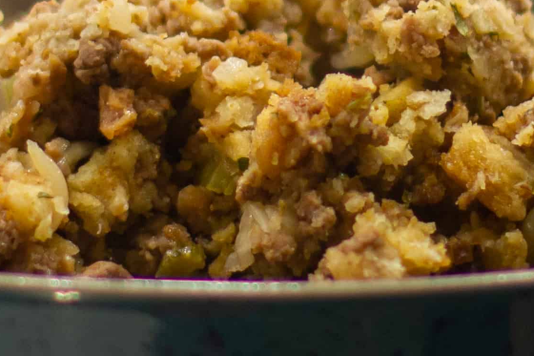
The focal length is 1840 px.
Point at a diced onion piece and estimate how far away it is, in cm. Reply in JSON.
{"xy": [49, 173], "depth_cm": 33.3}
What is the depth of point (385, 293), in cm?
28.0
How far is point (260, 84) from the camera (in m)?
0.342
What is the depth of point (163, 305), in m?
0.279
